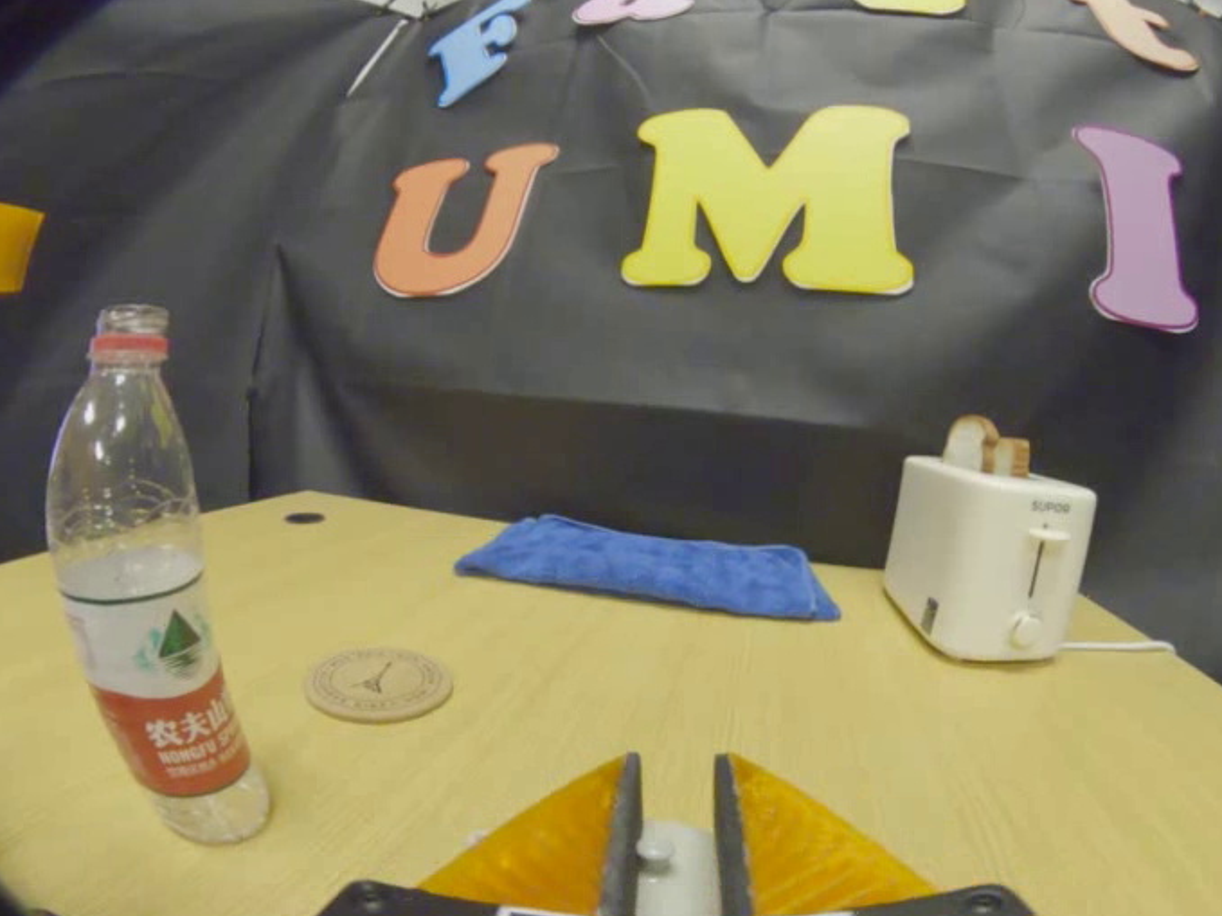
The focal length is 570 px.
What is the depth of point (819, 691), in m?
0.36
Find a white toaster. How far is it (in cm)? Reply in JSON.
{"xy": [992, 529], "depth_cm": 38.9}
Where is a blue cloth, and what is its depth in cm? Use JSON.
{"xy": [560, 553], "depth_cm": 56.2}
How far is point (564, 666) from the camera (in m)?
0.37
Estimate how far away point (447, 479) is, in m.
0.77
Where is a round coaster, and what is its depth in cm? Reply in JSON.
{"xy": [368, 682], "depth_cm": 29.1}
